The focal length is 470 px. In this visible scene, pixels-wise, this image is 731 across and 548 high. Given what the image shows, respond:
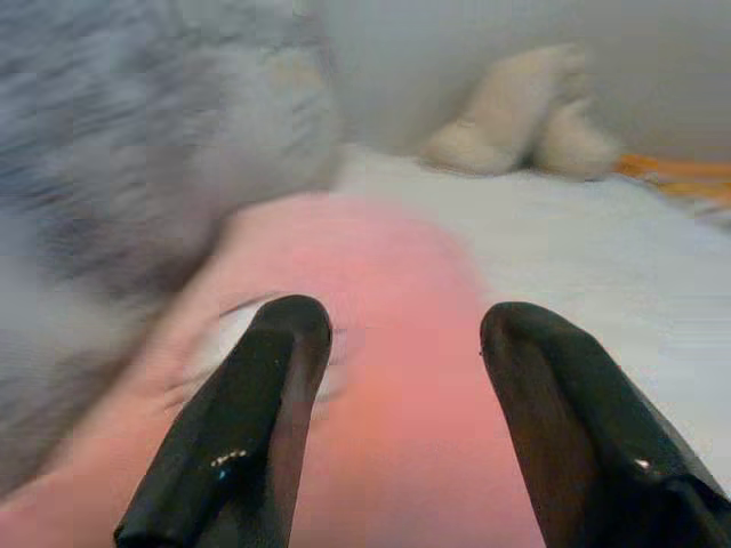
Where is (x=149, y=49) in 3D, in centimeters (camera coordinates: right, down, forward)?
(-17.5, -17.6, 35.7)

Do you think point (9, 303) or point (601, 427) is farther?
point (9, 303)

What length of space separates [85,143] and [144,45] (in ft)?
0.376

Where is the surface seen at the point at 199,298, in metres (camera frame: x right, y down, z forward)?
(-0.098, 0.013, 0.261)

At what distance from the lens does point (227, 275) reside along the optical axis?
0.926ft

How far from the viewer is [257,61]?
562 millimetres

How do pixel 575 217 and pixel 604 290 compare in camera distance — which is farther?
pixel 575 217

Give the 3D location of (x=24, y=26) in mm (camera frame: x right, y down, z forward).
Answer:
(-196, -140, 258)

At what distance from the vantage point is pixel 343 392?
212 millimetres

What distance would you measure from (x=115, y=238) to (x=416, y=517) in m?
0.257

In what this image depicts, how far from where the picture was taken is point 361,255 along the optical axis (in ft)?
1.098

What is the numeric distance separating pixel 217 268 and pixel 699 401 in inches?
17.36

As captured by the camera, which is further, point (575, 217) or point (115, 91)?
point (575, 217)

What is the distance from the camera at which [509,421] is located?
0.092 m

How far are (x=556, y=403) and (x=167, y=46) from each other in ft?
1.391

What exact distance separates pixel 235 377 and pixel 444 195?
0.882 metres

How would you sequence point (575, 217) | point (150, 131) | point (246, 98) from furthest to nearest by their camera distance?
1. point (575, 217)
2. point (246, 98)
3. point (150, 131)

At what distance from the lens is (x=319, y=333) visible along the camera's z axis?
0.304 ft

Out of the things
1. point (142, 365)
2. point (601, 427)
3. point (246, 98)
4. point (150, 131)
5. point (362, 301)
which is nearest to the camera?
point (601, 427)

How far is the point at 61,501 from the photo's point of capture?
0.173 metres

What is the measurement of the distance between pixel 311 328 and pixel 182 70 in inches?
15.51

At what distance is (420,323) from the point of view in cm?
27.5

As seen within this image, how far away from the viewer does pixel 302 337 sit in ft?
0.261
